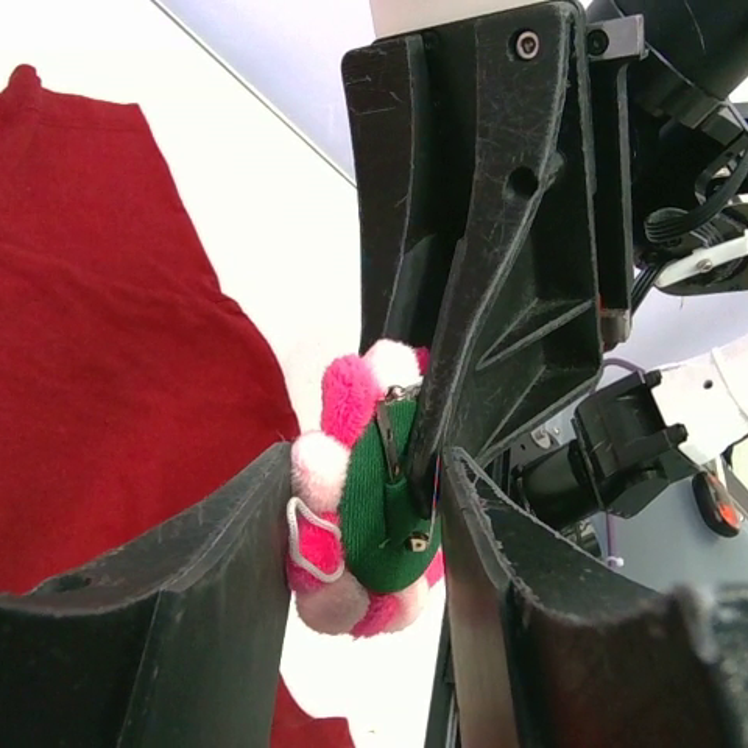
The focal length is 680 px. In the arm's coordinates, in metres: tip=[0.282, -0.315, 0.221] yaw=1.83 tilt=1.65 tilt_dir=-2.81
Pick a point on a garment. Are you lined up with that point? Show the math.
Garment: pixel (13, 388)
Going straight down, the gripper lands at: (368, 458)
Offset right in the picture ≈ -0.064 m
Offset up in the picture ≈ 0.131 m
Picture right, in the arm's axes = (cos(yaw), sin(yaw)) = (cos(1.83), sin(1.83)) = (-0.256, 0.967)
Picture up, in the arm's axes = (-sin(yaw), cos(yaw)) = (-0.967, -0.256)
Move = offset right · picture right + offset up · picture up = -0.064 · (-0.256, 0.967) + 0.131 · (-0.967, -0.256) = (-0.110, -0.095) m
New position = tip + move = (0.282, -0.315) + (-0.110, -0.095) = (0.172, -0.410) m
Length of the move = √((-0.110)² + (-0.095)²) = 0.145 m
Lined up (within 0.02 m)? 0.145 ≥ 0.02, so no
